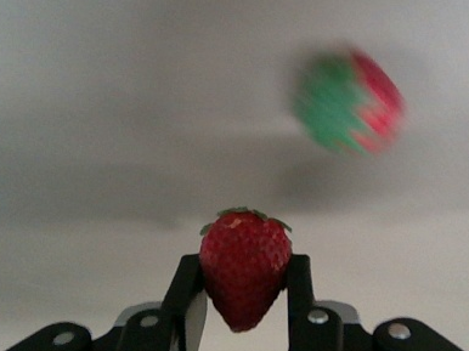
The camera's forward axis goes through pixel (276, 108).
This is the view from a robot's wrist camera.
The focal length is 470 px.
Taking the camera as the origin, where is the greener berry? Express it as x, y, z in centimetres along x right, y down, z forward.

2.4, -0.2, 15.0

